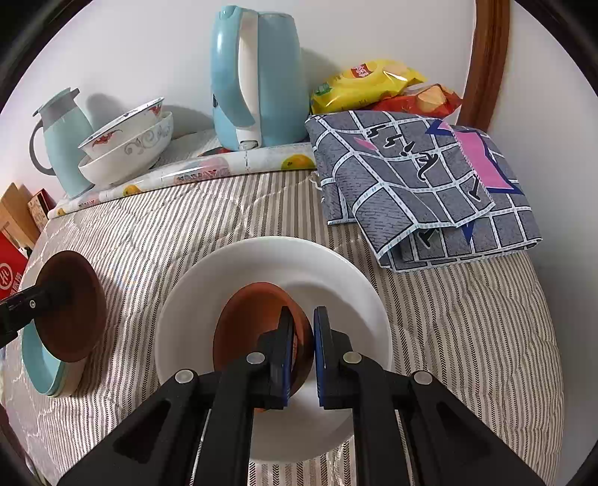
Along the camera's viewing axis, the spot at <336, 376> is 0.072 metres out.
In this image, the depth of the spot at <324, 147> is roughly 0.199 metres.
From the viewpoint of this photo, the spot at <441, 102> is 0.201 metres away.
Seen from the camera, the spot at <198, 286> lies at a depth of 0.125 metres.
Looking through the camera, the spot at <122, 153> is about 0.225 metres away.
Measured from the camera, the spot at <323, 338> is 0.090 metres away.
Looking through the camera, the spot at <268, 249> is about 0.136 metres away.
